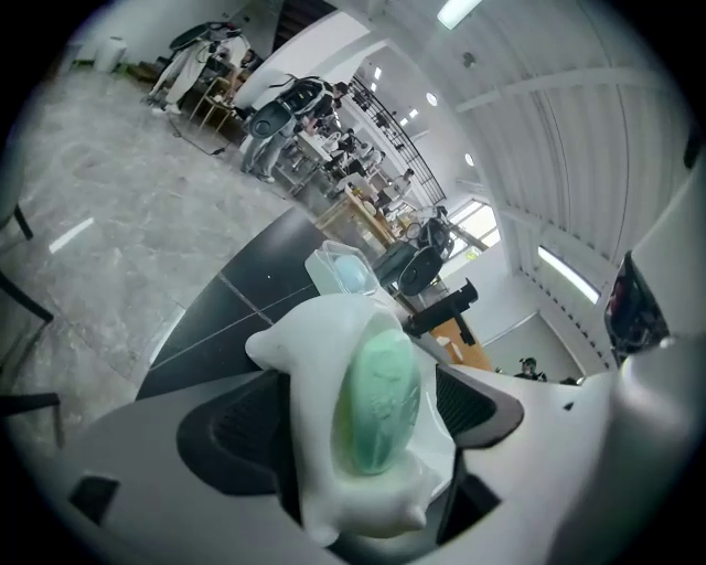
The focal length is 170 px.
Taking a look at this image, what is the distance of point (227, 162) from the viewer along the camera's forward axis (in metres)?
1.38

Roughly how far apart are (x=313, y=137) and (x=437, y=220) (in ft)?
6.35

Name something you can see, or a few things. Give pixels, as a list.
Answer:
- glossy white moulded soap dish (314, 364)

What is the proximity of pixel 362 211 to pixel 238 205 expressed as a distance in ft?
3.71

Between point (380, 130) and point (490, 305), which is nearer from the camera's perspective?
point (490, 305)

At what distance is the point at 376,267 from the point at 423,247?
1.449ft

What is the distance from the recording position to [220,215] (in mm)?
1047

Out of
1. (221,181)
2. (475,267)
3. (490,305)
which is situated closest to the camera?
(221,181)

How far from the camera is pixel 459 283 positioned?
4.16 m

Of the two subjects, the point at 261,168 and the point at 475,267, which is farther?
the point at 475,267

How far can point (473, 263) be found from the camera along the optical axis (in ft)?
13.53

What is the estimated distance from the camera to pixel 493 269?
3576 millimetres

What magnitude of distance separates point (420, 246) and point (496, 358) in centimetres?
330.6

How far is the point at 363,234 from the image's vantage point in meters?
2.85

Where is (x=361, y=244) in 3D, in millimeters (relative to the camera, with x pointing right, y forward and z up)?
(112, 2865, 706)

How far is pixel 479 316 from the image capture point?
10.882ft

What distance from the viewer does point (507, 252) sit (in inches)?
109.74

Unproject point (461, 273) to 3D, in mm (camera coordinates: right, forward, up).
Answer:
(3036, 4272, 331)
